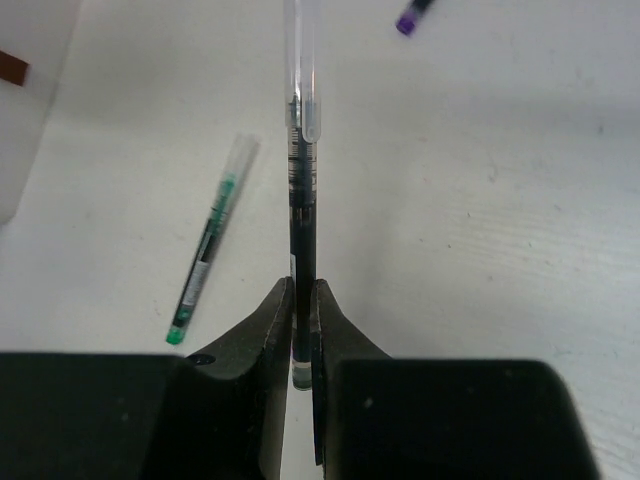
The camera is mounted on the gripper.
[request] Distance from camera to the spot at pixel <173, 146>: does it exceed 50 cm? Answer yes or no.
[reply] No.
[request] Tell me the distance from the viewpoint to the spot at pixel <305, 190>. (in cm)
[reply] 13.7 cm or so.
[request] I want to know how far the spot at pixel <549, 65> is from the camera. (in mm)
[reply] That's 181 mm.
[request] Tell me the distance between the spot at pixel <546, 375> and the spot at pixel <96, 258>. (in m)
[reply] I'd say 0.334 m.
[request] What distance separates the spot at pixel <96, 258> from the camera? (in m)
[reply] I'd say 0.304 m.
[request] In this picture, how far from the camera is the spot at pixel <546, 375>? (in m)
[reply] Around 0.033 m.
